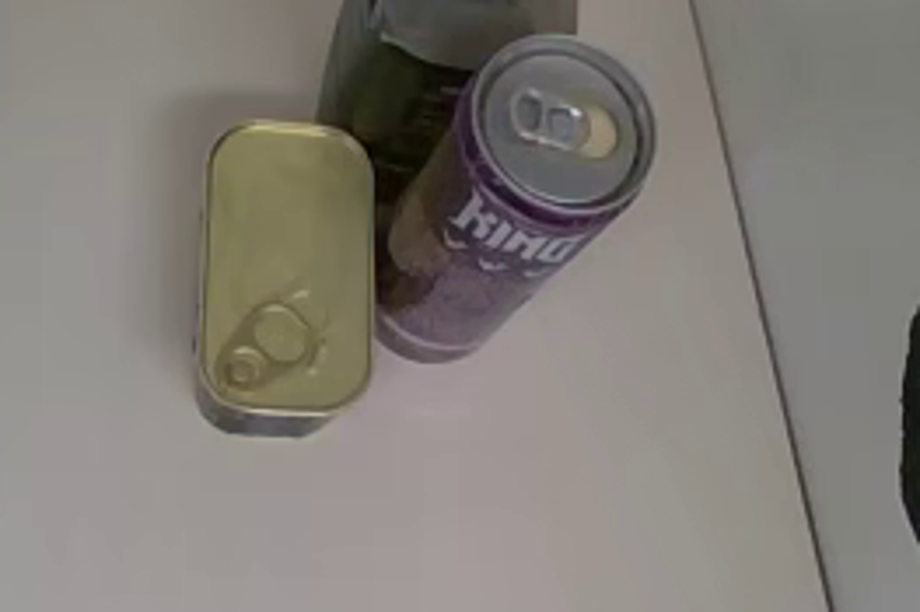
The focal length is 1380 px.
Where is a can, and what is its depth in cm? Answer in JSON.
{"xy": [540, 162], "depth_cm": 37.6}
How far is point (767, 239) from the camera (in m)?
0.559
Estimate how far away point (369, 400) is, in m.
0.493
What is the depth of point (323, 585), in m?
0.466
